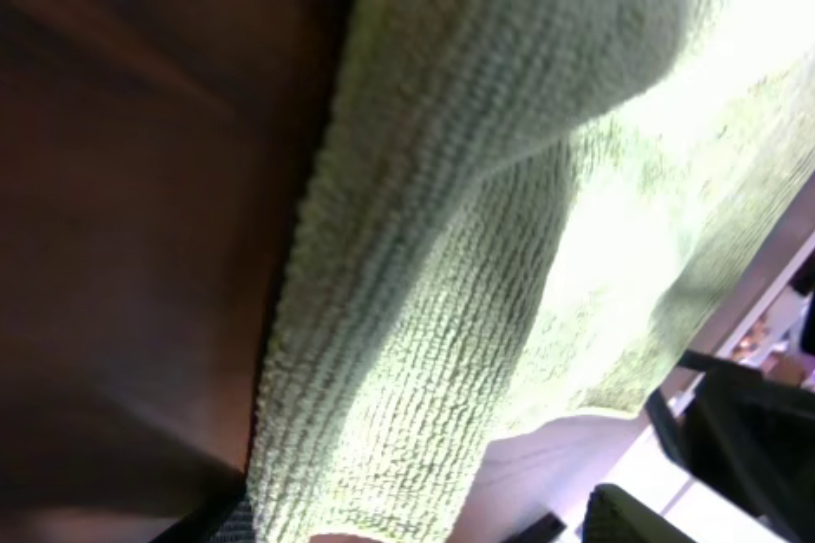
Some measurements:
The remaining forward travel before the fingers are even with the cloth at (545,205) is 24 millimetres.
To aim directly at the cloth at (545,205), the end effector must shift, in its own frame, up.
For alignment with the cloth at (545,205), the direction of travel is right.
